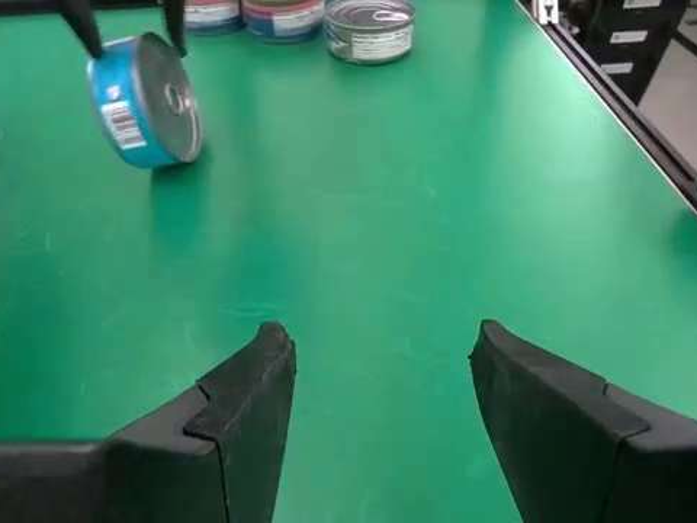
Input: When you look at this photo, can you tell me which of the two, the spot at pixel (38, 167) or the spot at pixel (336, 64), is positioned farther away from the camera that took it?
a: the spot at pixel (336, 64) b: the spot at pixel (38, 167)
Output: a
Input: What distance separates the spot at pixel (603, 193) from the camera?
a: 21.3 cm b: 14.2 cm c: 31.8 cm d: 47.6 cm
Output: c
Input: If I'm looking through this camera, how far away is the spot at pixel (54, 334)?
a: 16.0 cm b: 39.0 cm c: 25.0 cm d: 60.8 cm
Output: c
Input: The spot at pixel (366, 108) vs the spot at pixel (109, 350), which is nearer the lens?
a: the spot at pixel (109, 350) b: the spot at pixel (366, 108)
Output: a
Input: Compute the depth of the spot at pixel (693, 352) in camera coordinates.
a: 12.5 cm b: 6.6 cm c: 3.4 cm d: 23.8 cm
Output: d
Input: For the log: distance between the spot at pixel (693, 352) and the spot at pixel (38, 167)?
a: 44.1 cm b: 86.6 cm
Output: a
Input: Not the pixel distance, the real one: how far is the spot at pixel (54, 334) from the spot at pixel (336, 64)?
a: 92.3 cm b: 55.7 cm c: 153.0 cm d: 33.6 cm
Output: d
